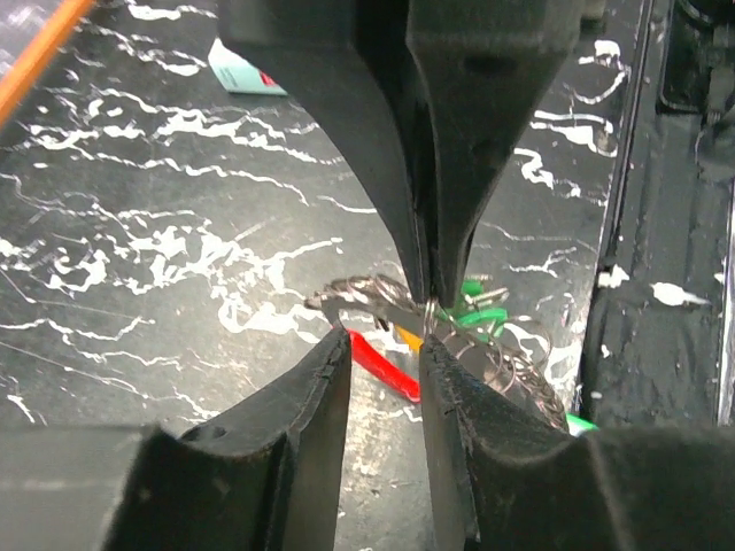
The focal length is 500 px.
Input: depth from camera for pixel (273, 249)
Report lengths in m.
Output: 0.329 metres
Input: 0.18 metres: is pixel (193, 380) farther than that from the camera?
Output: yes
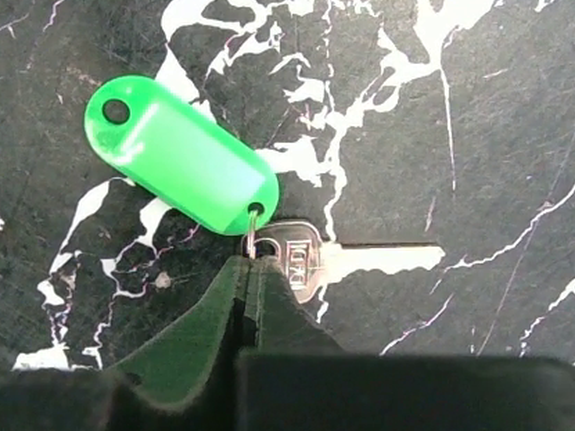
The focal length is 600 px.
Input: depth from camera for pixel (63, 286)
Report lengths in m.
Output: 0.151 metres
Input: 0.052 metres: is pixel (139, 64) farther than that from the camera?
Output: yes
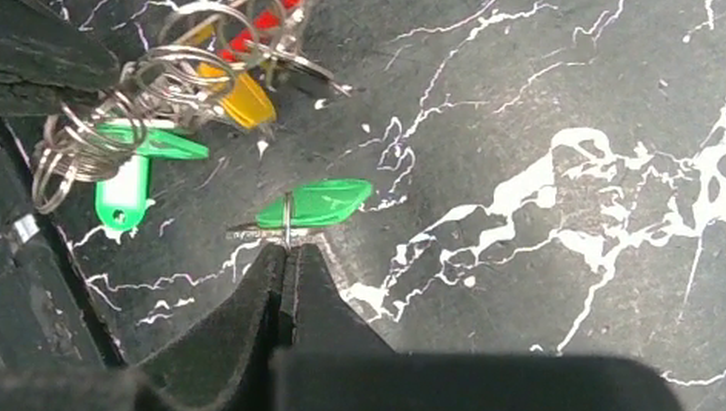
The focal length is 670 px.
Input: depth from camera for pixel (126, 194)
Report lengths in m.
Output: 0.272 metres
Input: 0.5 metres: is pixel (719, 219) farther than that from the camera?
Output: no
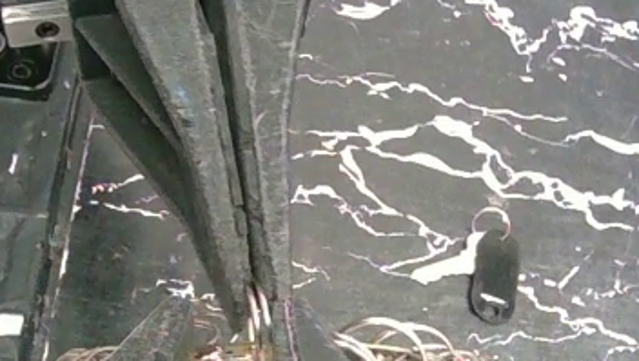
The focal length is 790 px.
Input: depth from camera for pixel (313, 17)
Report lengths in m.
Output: 0.445 metres
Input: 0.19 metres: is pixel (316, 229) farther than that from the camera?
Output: yes
